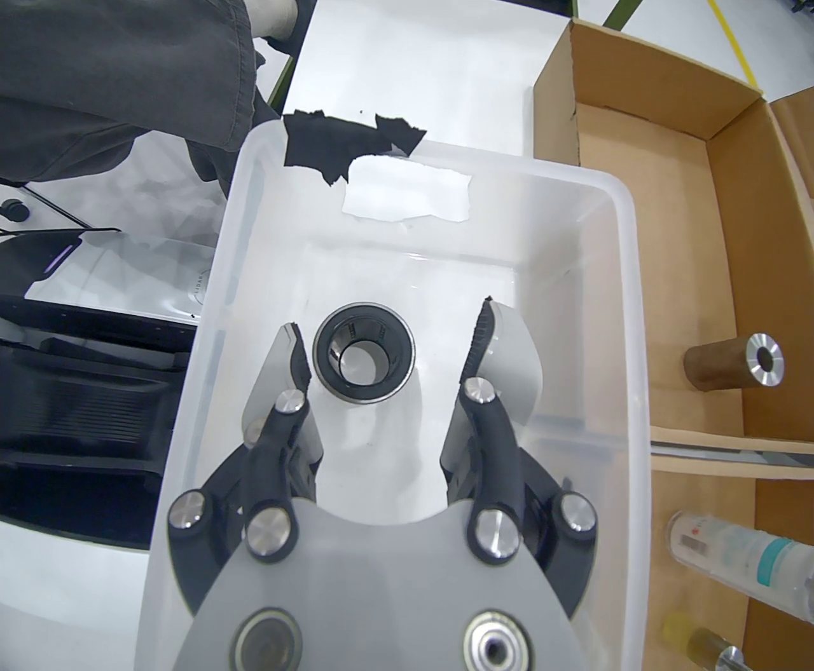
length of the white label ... 0.07 m
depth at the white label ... 0.18 m
